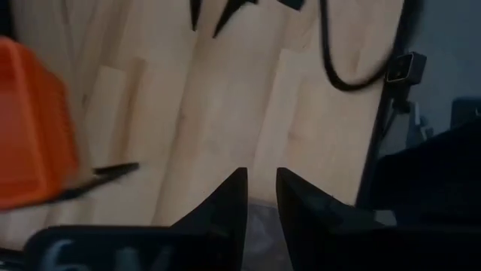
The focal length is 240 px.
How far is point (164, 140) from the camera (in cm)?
39.7
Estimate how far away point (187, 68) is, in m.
0.396
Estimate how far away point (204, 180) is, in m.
0.410
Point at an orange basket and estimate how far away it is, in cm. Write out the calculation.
Location: (39, 161)
Edge pixels: (39, 62), (39, 201)
Size in pixels = 201 − 62 = 139 px
True size ≈ 10.0 cm
Distance from the camera = focal length × true size / size in pixels = 240 × 10.0 / 139 = 17.3 cm
